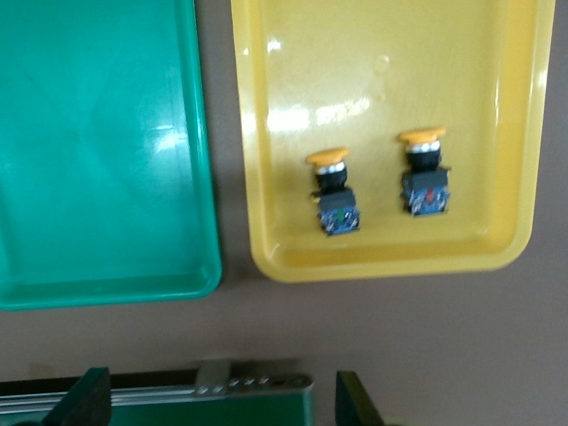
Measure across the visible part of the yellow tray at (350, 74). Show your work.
True size ≈ 26.6 cm
Edges: (244, 140), (539, 140)
Size in pixels = 539 - 244 = 295 px
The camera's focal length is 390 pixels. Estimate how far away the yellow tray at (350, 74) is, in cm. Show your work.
Depth = focal length * true size / size in pixels = 390 * 26.6 / 295 = 35.2 cm
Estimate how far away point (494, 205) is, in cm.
38.0
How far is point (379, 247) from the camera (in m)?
0.395
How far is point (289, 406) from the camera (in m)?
0.366
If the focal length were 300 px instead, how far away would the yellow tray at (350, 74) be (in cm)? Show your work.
Depth = focal length * true size / size in pixels = 300 * 26.6 / 295 = 27.1 cm
